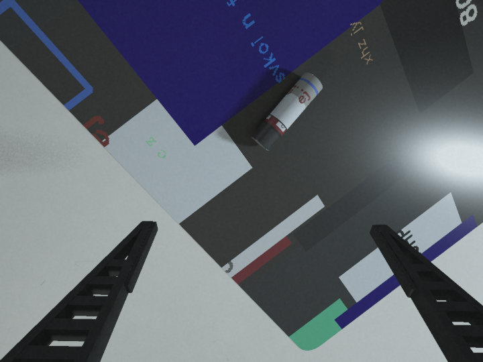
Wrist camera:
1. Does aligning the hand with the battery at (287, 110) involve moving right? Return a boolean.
true
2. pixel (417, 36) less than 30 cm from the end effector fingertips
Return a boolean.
true
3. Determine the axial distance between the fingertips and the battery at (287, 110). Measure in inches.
2.6 in
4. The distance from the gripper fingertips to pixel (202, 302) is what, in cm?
11.8 cm
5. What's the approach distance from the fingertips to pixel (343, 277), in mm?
58 mm
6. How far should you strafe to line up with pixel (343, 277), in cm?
right 7.7 cm
